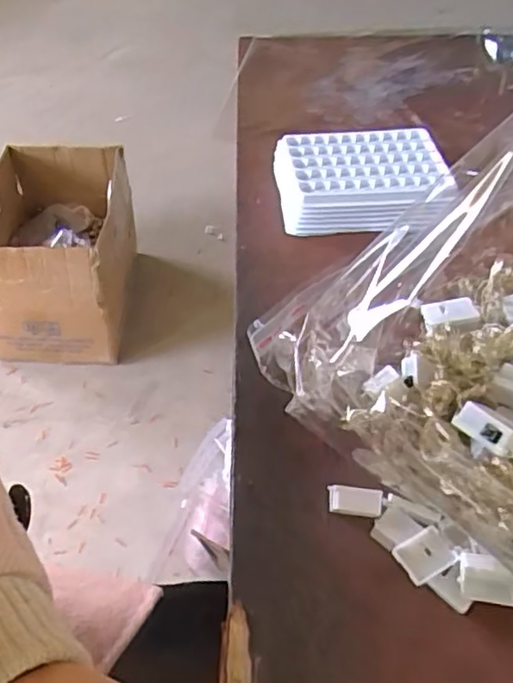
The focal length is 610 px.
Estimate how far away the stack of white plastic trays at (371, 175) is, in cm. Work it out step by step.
Endpoints: (274, 178), (449, 168)
Physical span ~ 14.3 cm
Span in pixels = sqrt((449 - 274)**2 + (178 - 168)**2) = 175 px
Depth = focal length * physical span / span in pixels = 610 * 14.3 / 175 = 49.8 cm
